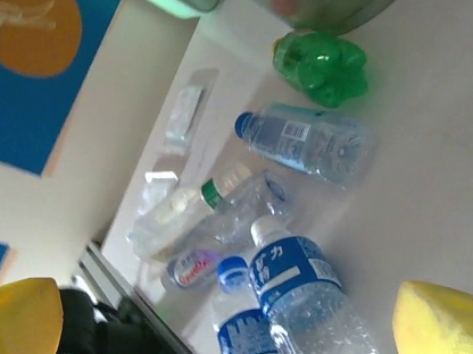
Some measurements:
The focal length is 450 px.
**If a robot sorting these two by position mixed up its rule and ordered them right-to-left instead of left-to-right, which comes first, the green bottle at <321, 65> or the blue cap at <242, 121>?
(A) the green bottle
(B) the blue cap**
A

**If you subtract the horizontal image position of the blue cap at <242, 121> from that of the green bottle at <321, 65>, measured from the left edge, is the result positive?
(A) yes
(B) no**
A

